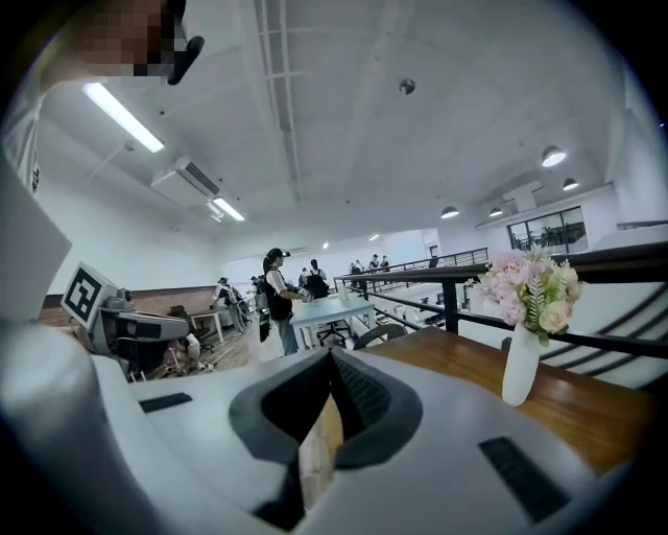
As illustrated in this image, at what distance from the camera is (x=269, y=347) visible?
8.829 ft

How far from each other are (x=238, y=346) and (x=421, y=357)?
11.446 ft

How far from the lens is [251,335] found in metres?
3.448

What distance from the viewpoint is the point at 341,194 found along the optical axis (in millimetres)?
4228

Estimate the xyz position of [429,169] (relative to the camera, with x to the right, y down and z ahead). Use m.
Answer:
(2.481, -2.558, 3.283)

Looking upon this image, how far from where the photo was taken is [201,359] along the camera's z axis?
2.100 metres

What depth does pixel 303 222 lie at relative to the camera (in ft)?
14.186

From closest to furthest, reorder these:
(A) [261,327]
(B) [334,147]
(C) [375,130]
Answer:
1. (A) [261,327]
2. (C) [375,130]
3. (B) [334,147]

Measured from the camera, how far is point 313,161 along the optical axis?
9.461ft

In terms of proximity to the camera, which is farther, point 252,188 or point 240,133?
point 252,188

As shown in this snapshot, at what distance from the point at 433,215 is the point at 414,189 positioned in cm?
108.4

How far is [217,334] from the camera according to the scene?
345.3cm

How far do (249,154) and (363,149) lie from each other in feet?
7.092

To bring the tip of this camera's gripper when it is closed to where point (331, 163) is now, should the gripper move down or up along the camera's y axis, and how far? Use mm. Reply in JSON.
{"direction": "up", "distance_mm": 2335}

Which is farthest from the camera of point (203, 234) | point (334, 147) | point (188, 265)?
point (203, 234)

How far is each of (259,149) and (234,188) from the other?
1193mm

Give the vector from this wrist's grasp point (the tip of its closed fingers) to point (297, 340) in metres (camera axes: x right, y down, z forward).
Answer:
(-0.307, 0.584, 1.229)

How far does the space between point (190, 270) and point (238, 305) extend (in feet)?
5.209

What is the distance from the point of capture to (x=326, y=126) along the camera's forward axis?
6.932 feet

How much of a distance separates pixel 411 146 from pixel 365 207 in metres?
1.986

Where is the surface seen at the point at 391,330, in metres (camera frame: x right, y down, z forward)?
(0.419, 0.435, 1.040)

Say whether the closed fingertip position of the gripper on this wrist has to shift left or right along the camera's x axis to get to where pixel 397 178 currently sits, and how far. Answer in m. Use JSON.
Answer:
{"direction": "right", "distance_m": 1.703}

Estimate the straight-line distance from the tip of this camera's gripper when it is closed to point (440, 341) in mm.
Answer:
683

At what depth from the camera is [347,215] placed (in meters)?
4.329

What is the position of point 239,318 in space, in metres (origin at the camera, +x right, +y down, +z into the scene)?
(-2.605, 1.363, 3.938)

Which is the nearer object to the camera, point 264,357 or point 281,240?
point 264,357

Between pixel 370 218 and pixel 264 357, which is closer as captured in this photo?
pixel 264 357
